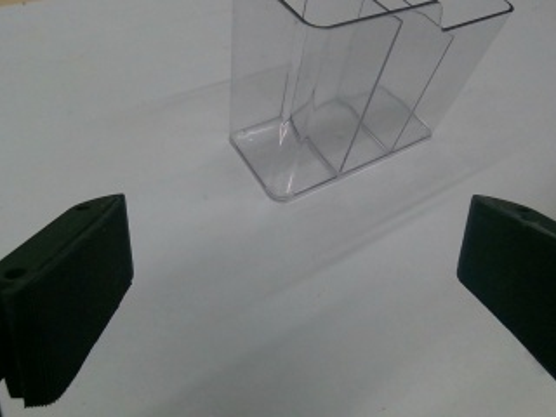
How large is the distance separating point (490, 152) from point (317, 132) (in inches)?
5.84

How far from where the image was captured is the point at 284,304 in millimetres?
174

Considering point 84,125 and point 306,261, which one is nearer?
point 306,261

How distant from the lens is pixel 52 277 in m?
0.063

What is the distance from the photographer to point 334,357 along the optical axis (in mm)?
164

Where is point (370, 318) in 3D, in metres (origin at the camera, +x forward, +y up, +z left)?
(0.176, -0.051, -0.043)

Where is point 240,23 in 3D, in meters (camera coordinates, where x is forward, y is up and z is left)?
(0.162, 0.081, 0.016)

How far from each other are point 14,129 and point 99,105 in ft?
0.161

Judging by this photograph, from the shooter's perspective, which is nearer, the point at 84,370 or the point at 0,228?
the point at 84,370

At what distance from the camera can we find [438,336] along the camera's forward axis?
0.574ft

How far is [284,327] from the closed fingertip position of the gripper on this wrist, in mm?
73

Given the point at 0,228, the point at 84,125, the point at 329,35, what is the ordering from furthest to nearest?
the point at 84,125, the point at 0,228, the point at 329,35

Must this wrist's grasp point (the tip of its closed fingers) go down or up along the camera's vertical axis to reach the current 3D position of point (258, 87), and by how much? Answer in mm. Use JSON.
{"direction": "up", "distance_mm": 62}

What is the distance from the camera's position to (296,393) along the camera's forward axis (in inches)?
6.03

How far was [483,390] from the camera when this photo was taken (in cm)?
16.4

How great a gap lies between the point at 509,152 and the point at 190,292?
8.90 inches

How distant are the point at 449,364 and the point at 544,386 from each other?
0.043m

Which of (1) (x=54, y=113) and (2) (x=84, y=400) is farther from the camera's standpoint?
(1) (x=54, y=113)

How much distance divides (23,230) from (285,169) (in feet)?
0.430

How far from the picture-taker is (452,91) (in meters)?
0.215

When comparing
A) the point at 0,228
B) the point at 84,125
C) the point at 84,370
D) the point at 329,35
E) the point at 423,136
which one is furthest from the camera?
the point at 423,136

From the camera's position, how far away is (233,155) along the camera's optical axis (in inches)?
8.78

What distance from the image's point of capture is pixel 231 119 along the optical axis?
0.217m

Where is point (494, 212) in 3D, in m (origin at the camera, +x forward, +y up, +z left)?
(0.087, -0.001, -0.049)

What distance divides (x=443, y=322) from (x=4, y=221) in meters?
0.218

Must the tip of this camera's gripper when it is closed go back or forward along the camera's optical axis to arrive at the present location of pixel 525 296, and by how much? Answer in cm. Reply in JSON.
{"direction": "back", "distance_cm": 3.2}

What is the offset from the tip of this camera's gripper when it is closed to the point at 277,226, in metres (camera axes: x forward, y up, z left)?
(0.085, -0.003, 0.009)
